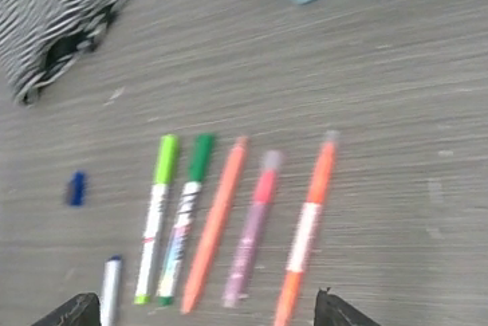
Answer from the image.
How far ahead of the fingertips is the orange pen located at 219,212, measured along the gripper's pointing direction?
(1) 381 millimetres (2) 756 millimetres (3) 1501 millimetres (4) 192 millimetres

4

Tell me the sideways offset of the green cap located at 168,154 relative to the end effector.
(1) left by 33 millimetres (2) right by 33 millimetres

1

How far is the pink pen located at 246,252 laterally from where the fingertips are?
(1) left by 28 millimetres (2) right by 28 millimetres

2

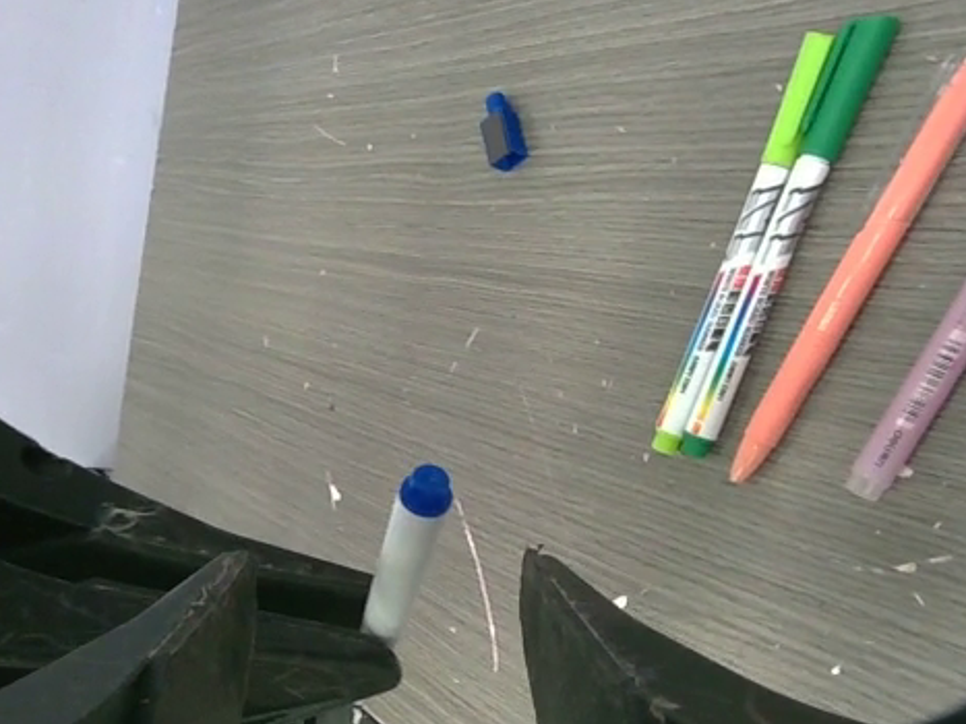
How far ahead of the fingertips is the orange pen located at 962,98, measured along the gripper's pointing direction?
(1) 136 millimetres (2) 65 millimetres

1

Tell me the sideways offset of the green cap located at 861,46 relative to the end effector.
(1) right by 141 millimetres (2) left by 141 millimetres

1

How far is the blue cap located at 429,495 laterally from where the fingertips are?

right by 9 millimetres

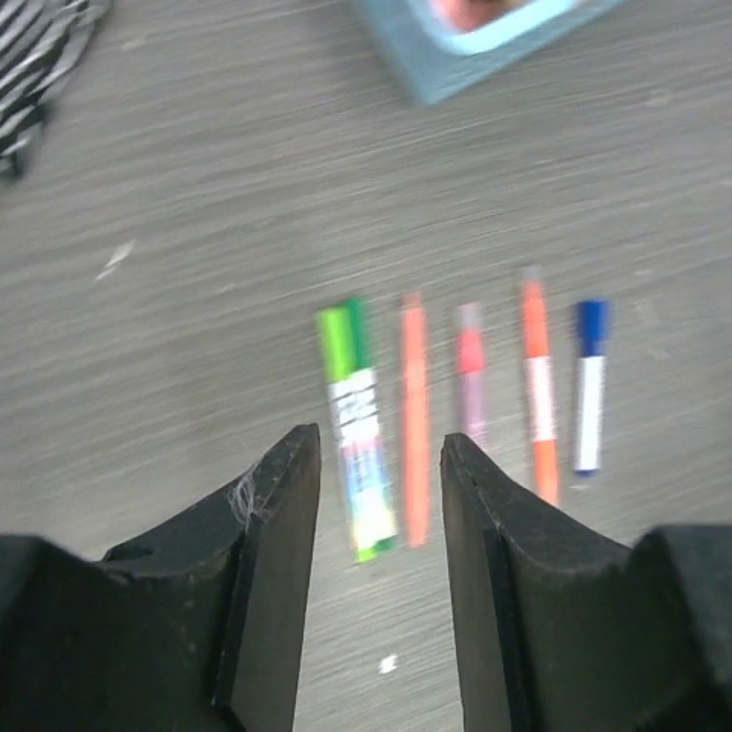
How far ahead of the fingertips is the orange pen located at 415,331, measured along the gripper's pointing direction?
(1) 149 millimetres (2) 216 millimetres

1

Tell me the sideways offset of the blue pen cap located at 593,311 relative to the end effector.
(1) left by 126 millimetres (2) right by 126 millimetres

2

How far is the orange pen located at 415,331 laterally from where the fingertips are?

right by 20 millimetres

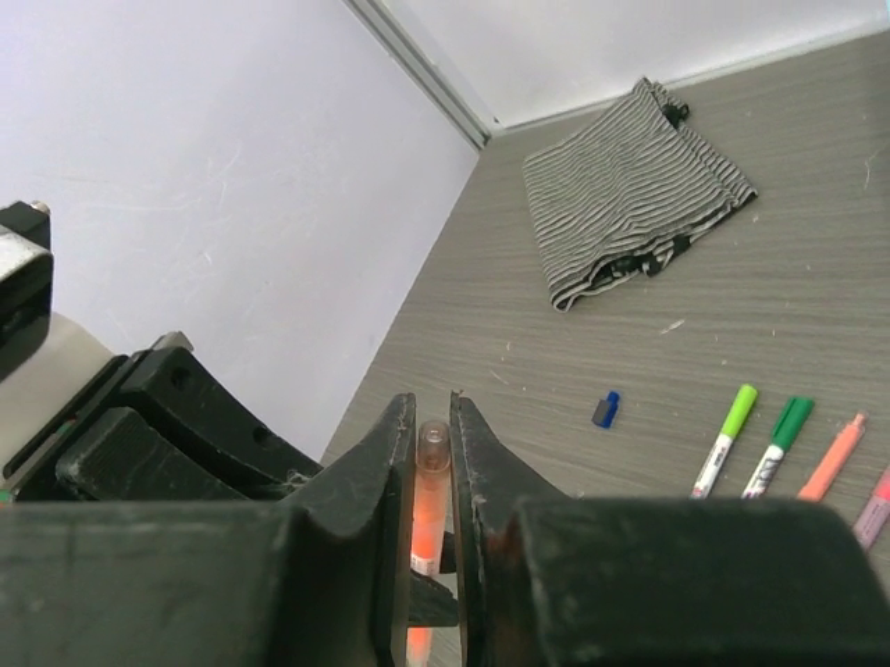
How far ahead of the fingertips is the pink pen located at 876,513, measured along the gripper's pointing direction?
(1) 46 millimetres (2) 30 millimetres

1

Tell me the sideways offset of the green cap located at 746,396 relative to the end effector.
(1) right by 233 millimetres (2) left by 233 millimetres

1

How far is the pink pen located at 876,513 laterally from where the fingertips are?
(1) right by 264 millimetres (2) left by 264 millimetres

1

